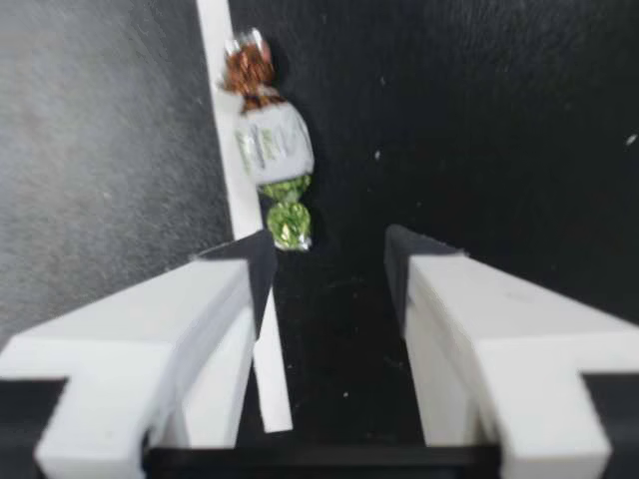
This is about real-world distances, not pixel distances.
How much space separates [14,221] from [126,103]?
4.4 centimetres

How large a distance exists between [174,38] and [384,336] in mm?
98

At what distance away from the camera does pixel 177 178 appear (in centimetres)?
16.9

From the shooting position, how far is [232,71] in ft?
0.55

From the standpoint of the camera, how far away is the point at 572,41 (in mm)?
165

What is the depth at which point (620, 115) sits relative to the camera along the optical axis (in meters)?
0.17

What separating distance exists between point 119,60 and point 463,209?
99 millimetres

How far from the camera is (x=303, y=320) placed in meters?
0.18

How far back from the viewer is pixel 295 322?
0.18m

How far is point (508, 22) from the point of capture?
6.51 inches

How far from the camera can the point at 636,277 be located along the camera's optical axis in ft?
0.56

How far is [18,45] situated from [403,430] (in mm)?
149

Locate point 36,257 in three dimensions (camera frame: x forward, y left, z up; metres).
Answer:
(0.172, 0.076, -0.002)

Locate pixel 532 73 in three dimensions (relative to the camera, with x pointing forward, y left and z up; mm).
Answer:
(167, -57, 46)

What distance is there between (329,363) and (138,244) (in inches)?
2.47

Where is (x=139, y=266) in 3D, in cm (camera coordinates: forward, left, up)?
(17.2, 4.8, -0.5)

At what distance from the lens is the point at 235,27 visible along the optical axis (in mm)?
166

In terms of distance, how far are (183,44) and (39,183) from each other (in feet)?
0.17
